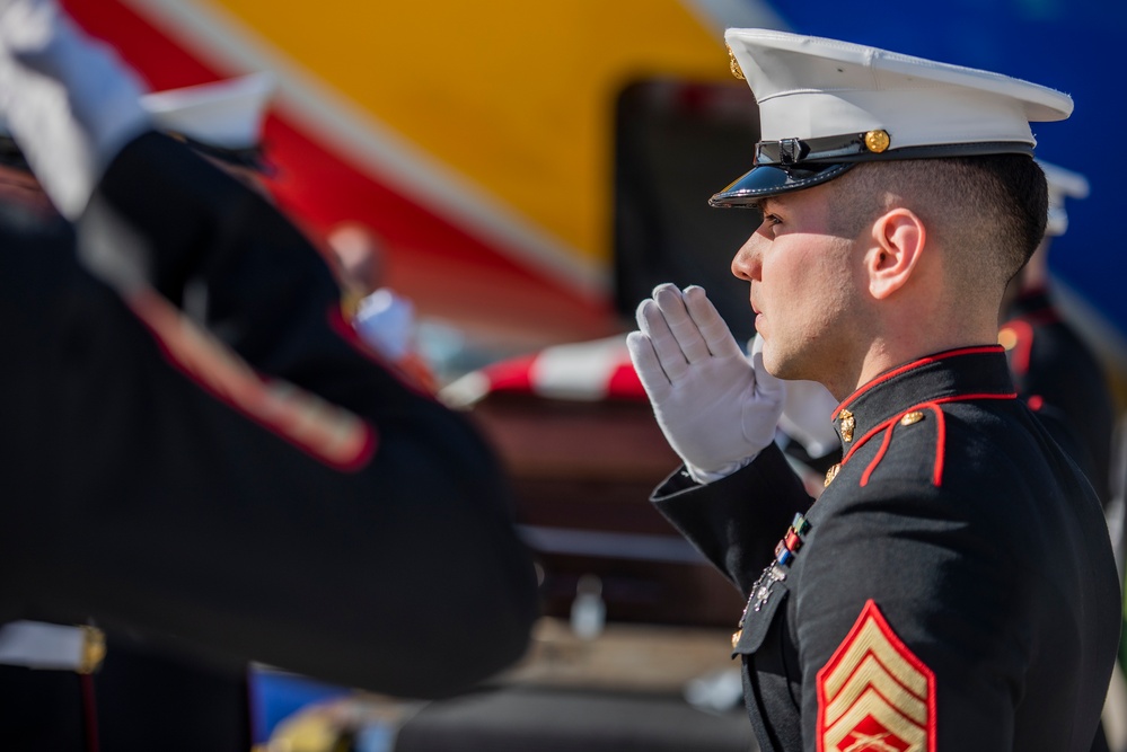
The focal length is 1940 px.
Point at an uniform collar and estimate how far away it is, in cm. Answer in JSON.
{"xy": [922, 390], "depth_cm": 155.4}
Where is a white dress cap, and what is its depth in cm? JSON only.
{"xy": [870, 111], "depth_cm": 156.1}
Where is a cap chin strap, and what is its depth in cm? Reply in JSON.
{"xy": [872, 149], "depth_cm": 154.6}
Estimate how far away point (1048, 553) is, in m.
1.464
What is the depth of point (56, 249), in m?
1.179
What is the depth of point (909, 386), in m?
1.558
